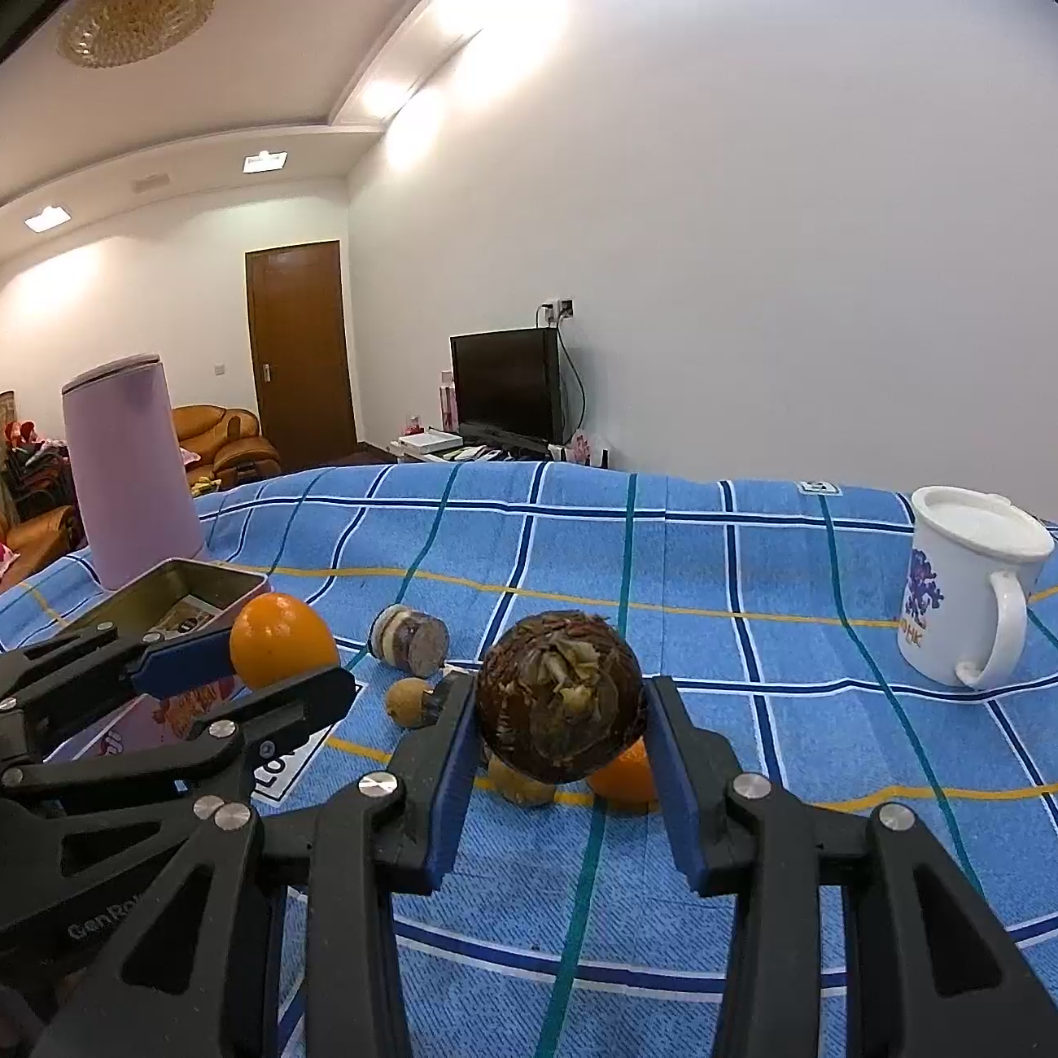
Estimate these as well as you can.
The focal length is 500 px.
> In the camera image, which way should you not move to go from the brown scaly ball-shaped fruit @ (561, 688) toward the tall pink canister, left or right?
right
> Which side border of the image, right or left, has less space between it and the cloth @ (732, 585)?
right
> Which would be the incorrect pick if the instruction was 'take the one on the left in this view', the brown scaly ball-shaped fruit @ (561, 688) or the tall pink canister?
the brown scaly ball-shaped fruit
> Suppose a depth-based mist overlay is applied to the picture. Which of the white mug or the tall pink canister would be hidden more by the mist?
the tall pink canister
